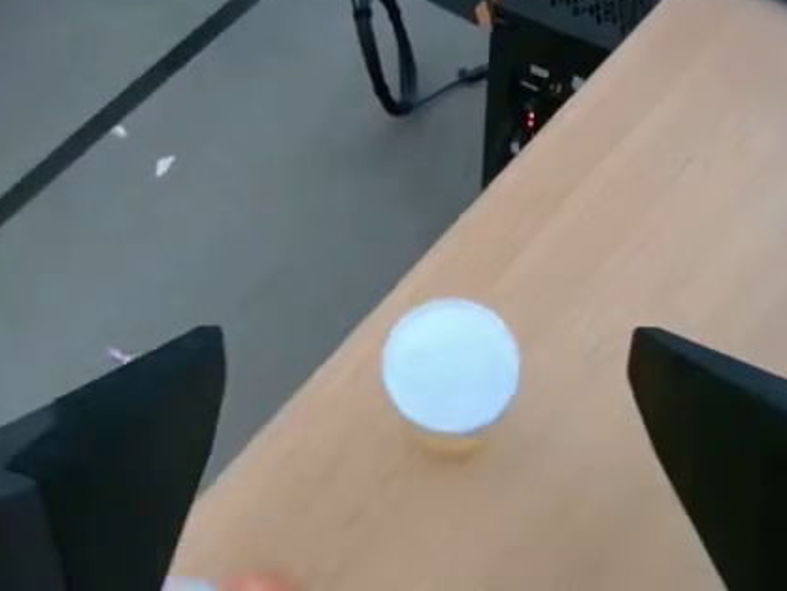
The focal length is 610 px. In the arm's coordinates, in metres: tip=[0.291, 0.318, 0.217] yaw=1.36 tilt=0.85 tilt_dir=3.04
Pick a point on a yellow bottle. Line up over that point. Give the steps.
Yellow bottle: at (450, 371)
Going straight down, the gripper lands at: (430, 372)
Offset right in the picture: about 0.003 m
Offset up in the picture: about 0.000 m
Picture right, in the arm's axes = (cos(yaw), sin(yaw)) = (cos(1.36), sin(1.36)) = (0.209, 0.978)
Picture up, in the arm's axes = (-sin(yaw), cos(yaw)) = (-0.978, 0.209)
Move = offset right * picture right + offset up * picture up = 0.003 * (0.209, 0.978) + 0.000 * (-0.978, 0.209) = (0.001, 0.003) m
Goal = tip + move = (0.291, 0.318) + (0.001, 0.003) = (0.292, 0.321) m
Distance to move = sqrt(0.001^2 + 0.003^2) = 0.003 m
Already lined up (within 0.02 m)? 0.003 < 0.02, so yes
